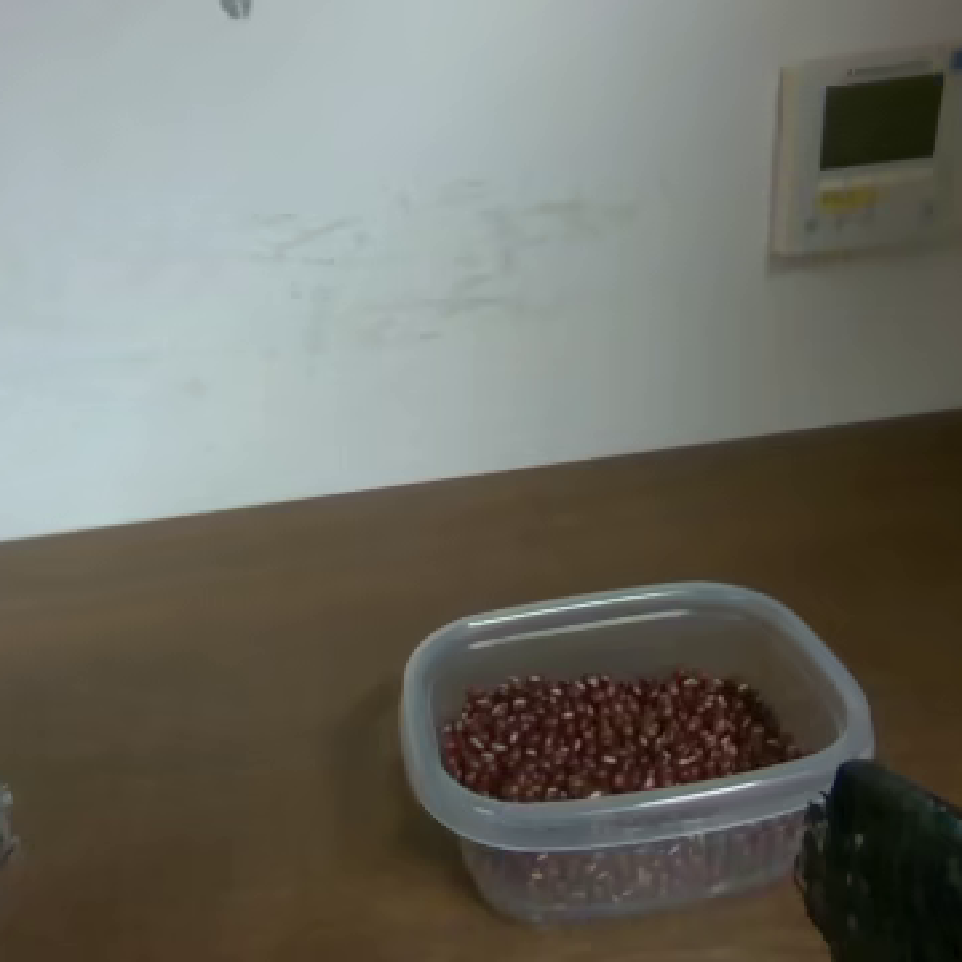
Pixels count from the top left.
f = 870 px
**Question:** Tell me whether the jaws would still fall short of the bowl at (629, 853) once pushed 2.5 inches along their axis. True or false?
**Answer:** true

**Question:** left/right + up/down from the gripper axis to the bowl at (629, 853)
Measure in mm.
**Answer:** The gripper should go 72 millimetres to the right and 165 millimetres down.

